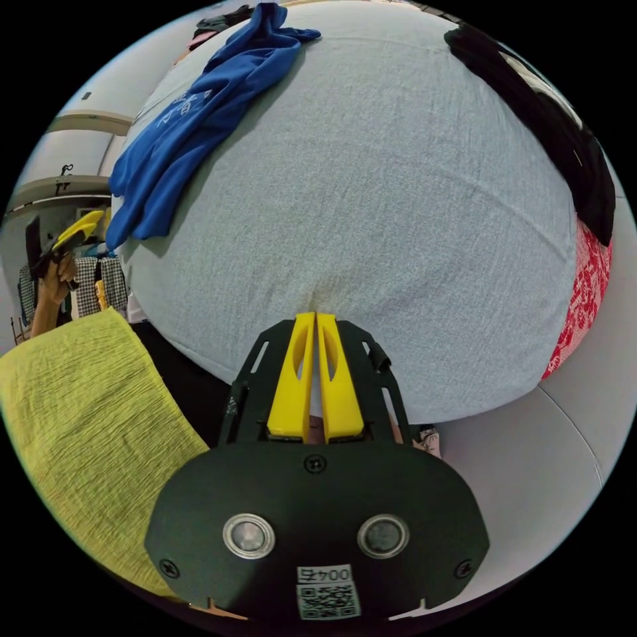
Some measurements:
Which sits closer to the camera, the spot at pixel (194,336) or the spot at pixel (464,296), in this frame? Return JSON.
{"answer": "spot at pixel (464,296)"}
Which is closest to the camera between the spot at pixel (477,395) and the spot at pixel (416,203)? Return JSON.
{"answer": "spot at pixel (416,203)"}
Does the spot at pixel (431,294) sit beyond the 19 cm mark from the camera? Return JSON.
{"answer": false}
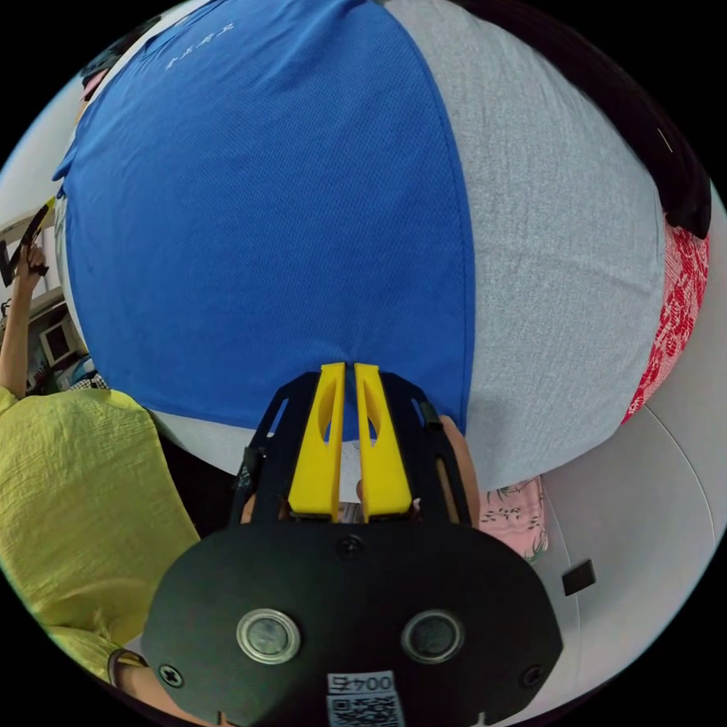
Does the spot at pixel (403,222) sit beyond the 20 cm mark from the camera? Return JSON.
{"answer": false}
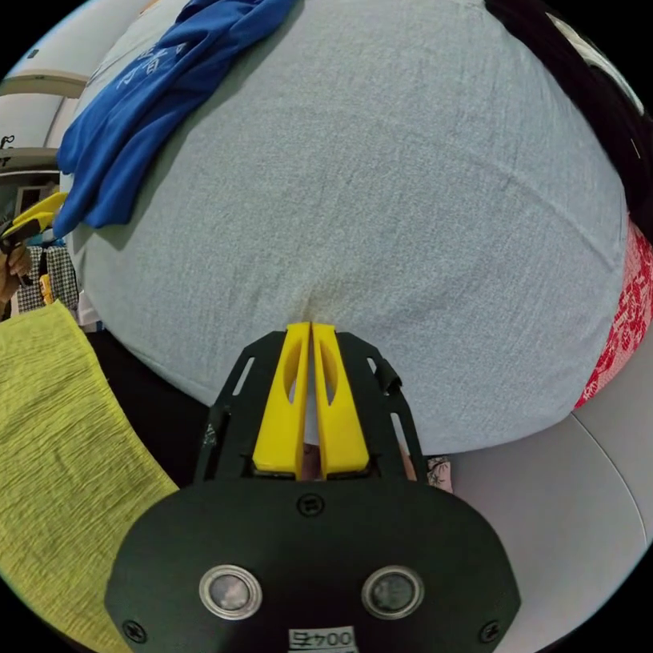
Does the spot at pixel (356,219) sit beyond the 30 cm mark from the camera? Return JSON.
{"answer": false}
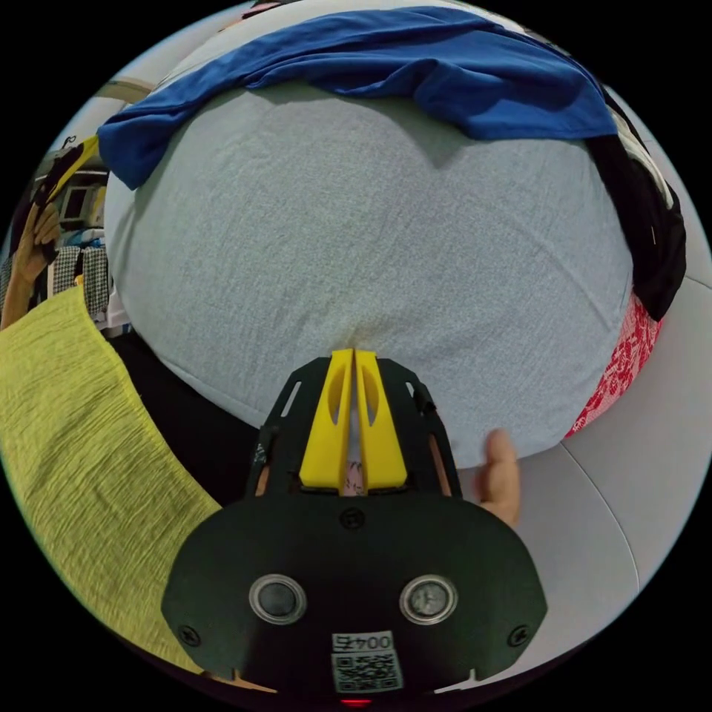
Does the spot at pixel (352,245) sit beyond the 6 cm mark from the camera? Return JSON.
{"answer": true}
